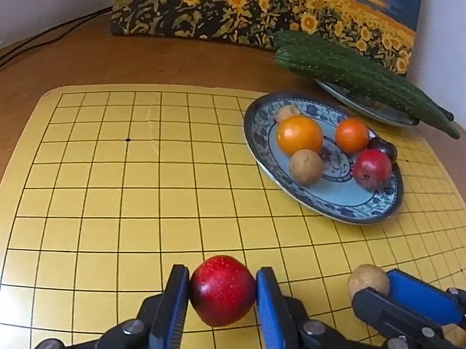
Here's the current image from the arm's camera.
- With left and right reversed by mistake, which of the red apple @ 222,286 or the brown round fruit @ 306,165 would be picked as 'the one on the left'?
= the brown round fruit
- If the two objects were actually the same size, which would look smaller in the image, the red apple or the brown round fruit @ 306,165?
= the brown round fruit
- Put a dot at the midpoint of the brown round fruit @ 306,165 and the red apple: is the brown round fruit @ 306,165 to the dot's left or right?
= right
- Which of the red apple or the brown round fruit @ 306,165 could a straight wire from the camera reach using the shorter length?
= the red apple
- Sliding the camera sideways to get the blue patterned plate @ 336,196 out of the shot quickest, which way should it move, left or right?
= left
